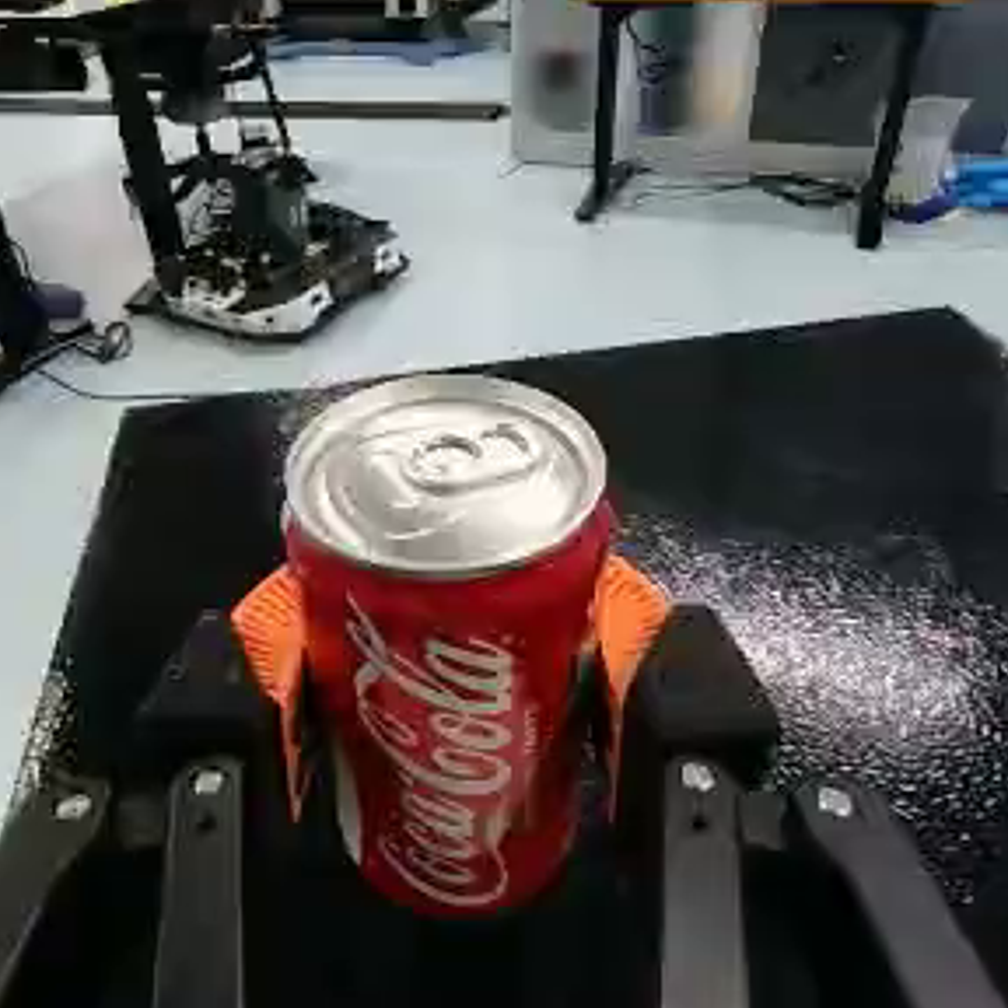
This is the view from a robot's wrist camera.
> Set the gripper width for the red drink can: how wide is it? Round it.
5 centimeters
> What's the physical length of the red drink can? Round it.
12 centimeters
